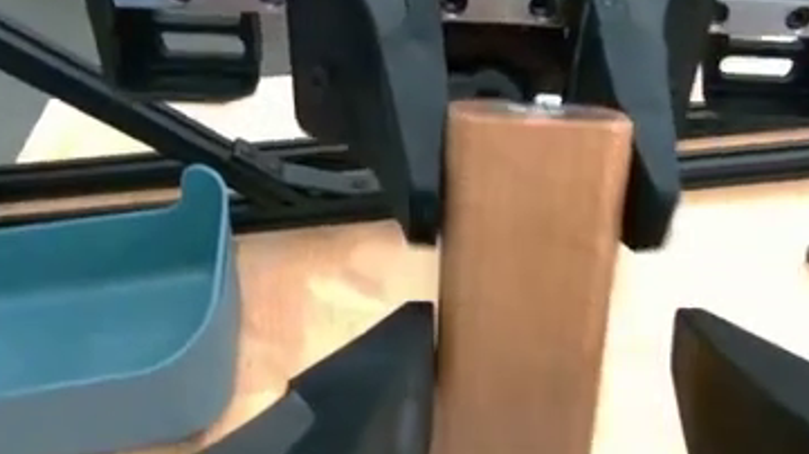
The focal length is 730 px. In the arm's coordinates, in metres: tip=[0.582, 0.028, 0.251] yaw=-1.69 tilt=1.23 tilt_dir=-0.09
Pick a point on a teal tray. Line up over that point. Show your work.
Teal tray: at (32, 342)
Going straight down, the gripper lands at: (546, 327)
Offset right in the image ~ -0.287 m
Offset up in the image ~ 0.195 m (measured parallel to the ground, though from here the point appears below the landing spot)
Image right, in the arm's axes = (cos(yaw), sin(yaw)) = (cos(-1.69), sin(-1.69)) = (-0.119, -0.993)
Image up, in the arm's axes = (-sin(yaw), cos(yaw)) = (0.993, -0.119)
Move = offset right * image right + offset up * image up = -0.287 * (-0.119, -0.993) + 0.195 * (0.993, -0.119) = (0.228, 0.262) m
Target = tip + move = (0.582, 0.028) + (0.228, 0.262) = (0.810, 0.290) m
Length of the move = sqrt(0.228**2 + 0.262**2) = 0.347 m
Lined up already (within 0.02 m)? 0.347 >= 0.02, so no
